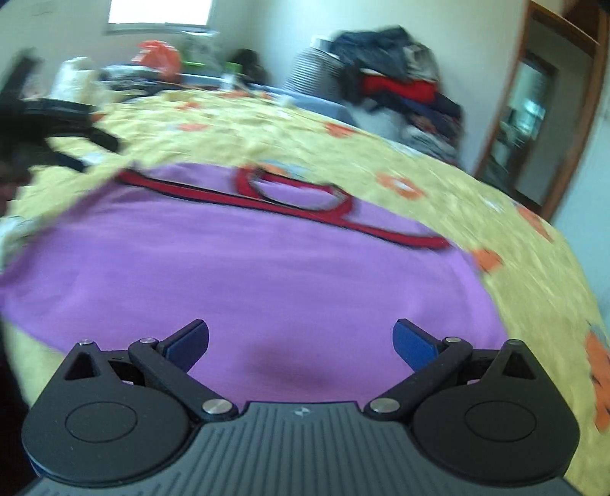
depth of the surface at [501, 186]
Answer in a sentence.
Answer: Measured from the camera, the surface at [501, 186] is 310.0 centimeters away.
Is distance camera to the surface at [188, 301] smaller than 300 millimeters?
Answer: Yes
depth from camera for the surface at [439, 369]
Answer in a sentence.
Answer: In camera coordinates, the surface at [439, 369] has a depth of 7.1 centimeters.
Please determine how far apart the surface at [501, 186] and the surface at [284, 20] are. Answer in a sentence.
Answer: The 3D distance between the surface at [501, 186] and the surface at [284, 20] comes to 336.3 centimeters.
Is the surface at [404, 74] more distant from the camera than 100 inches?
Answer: No
